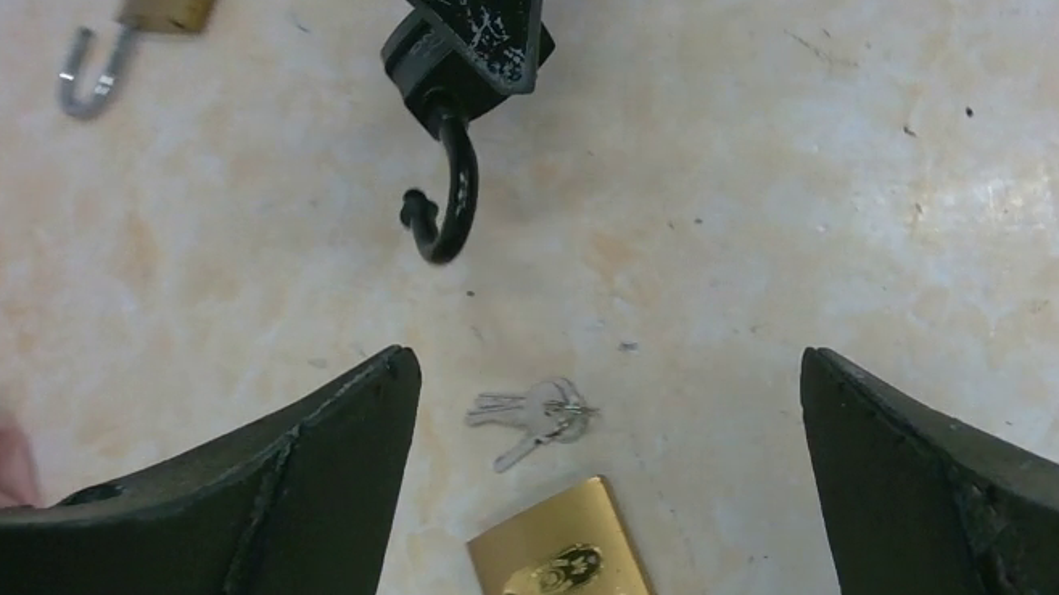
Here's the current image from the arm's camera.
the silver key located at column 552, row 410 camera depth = 26.1 cm
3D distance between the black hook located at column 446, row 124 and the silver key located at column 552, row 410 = 11.2 cm
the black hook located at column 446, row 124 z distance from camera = 21.5 cm
